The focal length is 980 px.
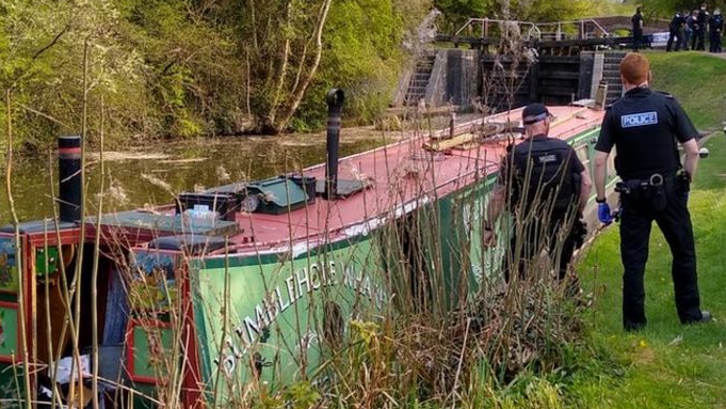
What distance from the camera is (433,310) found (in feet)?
15.9

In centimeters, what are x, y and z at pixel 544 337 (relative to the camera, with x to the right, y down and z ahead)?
(94, 69, 507)

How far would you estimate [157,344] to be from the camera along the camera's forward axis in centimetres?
390

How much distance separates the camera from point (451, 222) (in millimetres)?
5211

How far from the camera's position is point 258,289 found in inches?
217

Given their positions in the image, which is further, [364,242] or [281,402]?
[364,242]

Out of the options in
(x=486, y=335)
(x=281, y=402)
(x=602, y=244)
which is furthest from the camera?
(x=602, y=244)

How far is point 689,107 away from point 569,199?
21949mm

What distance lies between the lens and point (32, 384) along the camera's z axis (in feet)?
15.4

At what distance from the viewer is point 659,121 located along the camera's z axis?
564 centimetres

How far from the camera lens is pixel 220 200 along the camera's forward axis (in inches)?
254

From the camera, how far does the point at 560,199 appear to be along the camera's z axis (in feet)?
20.4

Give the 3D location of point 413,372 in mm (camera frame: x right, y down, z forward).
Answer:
(236, 786, 4607)

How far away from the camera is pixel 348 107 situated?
28.0m

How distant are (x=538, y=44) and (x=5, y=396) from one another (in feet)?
84.2

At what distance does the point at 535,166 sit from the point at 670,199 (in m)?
0.89

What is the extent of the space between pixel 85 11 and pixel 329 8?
9.13 meters

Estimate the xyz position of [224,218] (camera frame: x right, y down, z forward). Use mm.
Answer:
(-868, 87, 6244)

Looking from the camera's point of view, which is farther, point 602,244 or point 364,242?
point 602,244

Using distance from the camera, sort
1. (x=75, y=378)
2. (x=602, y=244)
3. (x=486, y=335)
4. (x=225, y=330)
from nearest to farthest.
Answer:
(x=75, y=378), (x=225, y=330), (x=486, y=335), (x=602, y=244)

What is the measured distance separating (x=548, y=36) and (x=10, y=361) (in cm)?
3296

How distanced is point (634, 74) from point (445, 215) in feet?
6.71

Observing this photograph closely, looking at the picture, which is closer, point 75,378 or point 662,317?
point 75,378
